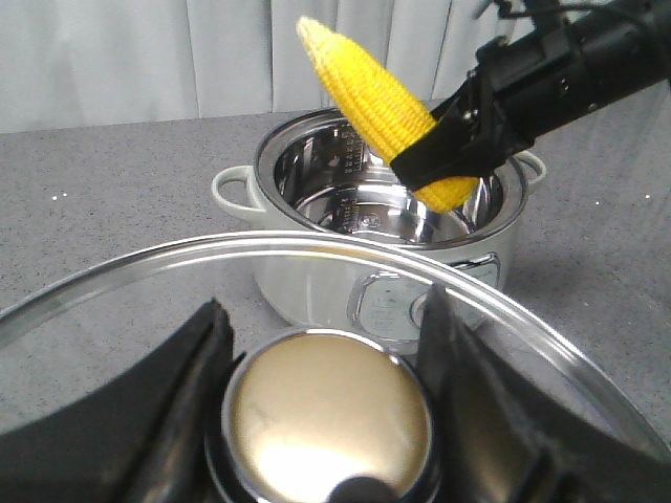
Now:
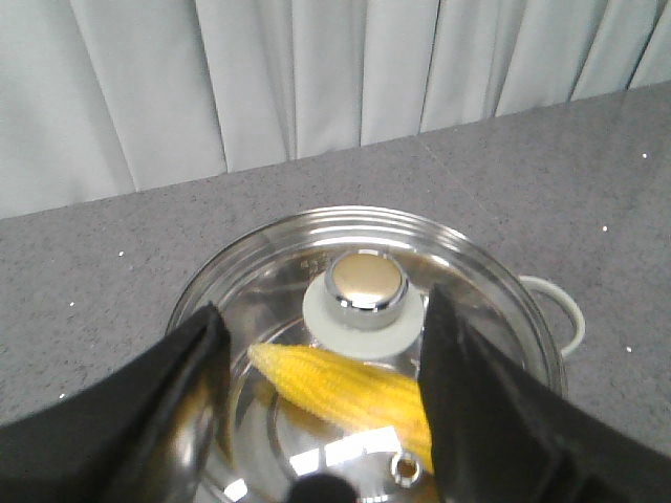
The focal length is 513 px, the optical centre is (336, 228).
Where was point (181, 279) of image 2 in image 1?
hidden
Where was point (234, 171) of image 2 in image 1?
[278, 111]
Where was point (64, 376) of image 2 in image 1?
[151, 220]
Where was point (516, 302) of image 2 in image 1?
hidden
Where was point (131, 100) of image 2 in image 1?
[209, 36]
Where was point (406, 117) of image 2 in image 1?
[420, 84]
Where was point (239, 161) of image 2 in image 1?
[283, 104]
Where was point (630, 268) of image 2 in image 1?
[594, 193]
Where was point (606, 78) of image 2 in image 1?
hidden
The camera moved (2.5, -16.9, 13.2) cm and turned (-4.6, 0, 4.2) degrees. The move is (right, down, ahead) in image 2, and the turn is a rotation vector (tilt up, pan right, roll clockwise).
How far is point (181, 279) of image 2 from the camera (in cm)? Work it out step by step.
In image 1: hidden, so can't triangulate
Depth by eye ≈ 53.3 cm
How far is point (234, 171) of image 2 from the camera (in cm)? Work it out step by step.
In image 1: (278, 111)
Lens distortion: small
Without the rotation = (278, 111) rotated by (4.6, 0, -4.2) degrees = (267, 72)
Shift in y = 72 - 171 = -99 px
Pixels from centre = 72 - 228 = -156 px
Depth = (focal length × move down - pixels from centre × move ahead) / shift = (513 × (-16.9) - (-156) × 13.2) / (-99) = (-8669.7 - (-2059.2)) / (-99) = -6610.5 / (-99) = 66.8 cm
